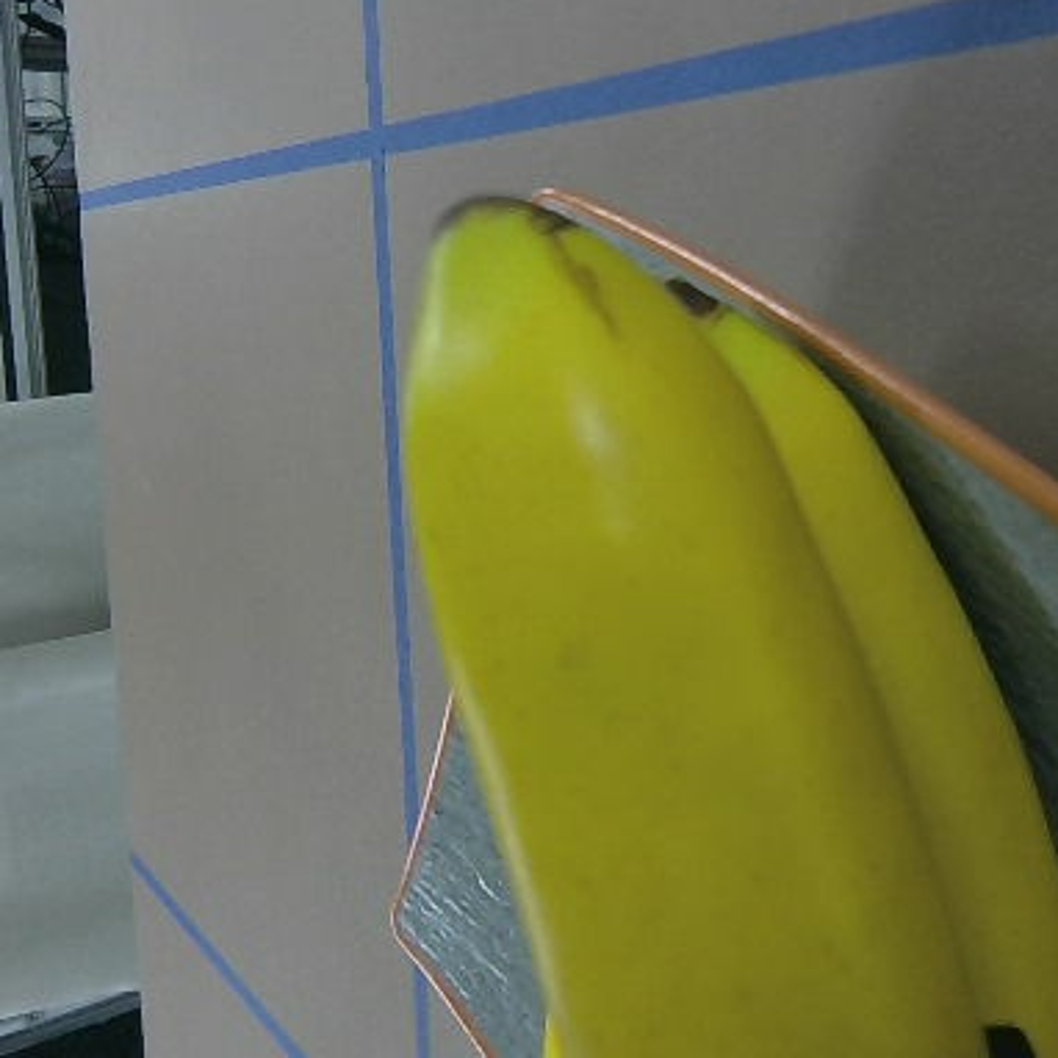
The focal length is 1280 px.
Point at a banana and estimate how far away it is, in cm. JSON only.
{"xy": [704, 823], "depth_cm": 13.7}
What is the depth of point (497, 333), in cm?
15.1
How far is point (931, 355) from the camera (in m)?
0.26
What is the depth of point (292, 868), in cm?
57.6
